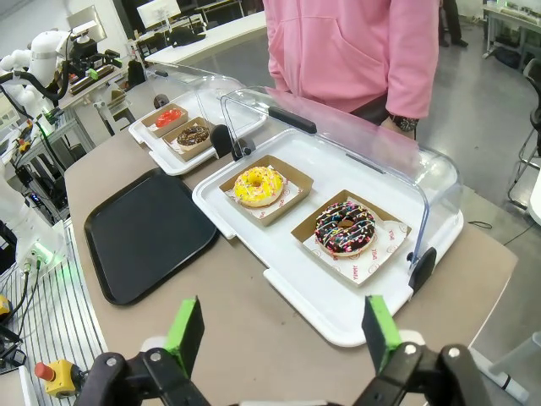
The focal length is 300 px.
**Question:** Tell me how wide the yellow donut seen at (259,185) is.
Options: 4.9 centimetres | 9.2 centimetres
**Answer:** 9.2 centimetres

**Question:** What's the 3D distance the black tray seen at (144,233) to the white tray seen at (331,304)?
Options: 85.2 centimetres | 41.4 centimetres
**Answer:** 41.4 centimetres

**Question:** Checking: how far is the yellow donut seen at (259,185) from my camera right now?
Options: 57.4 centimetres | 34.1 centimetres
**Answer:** 57.4 centimetres

